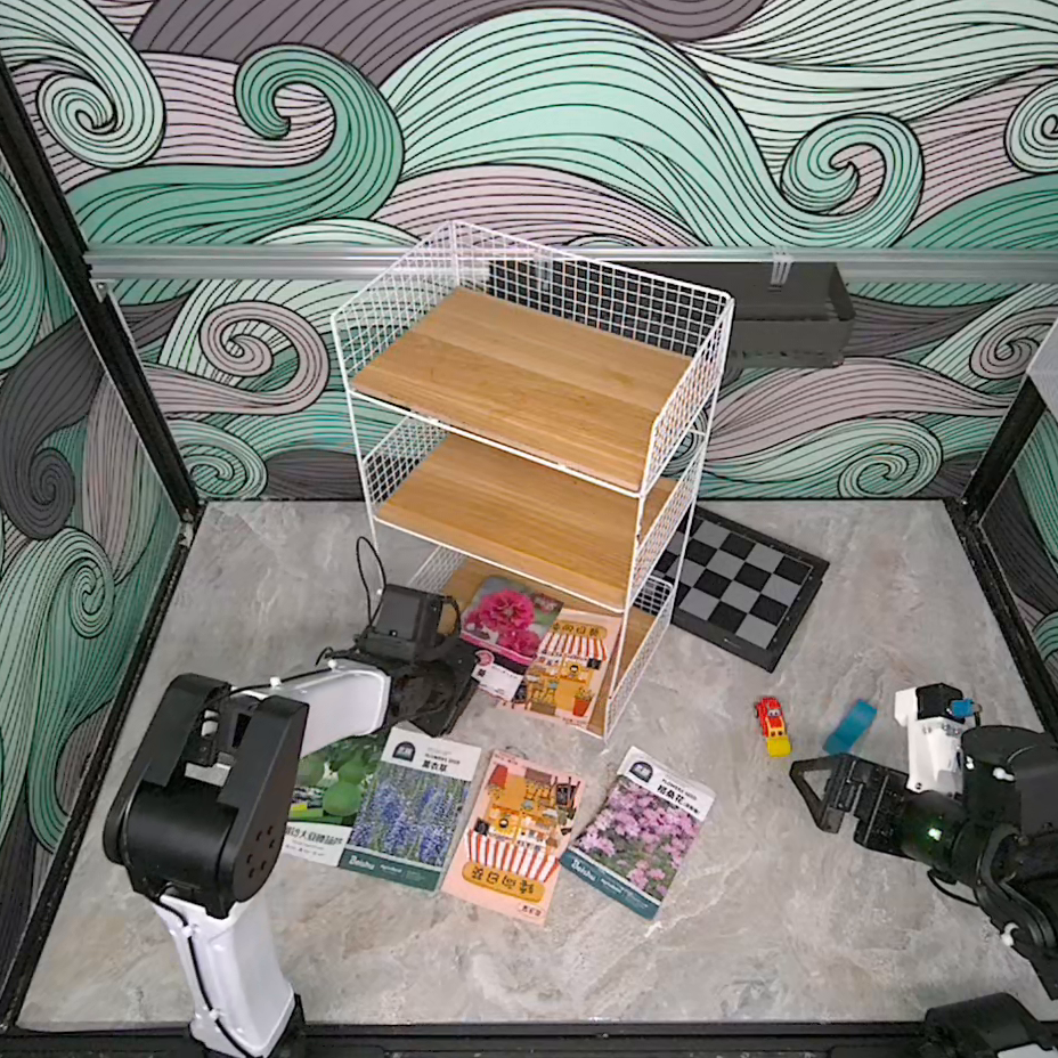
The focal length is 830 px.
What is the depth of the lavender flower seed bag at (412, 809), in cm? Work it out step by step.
Actual size ≈ 12.2 cm
Opposite edges: (360, 795), (463, 823)
Size in pixels = √((463 - 360)² + (823 - 795)²) = 107 px
Distance from the camera = focal length · actual size / size in pixels = 830 · 12.2 / 107 = 94.6 cm
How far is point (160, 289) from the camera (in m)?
1.02
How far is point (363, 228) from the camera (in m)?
0.95
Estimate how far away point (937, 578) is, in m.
1.16
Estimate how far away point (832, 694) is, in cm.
103.2
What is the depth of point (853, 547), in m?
1.19
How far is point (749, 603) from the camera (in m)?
1.07
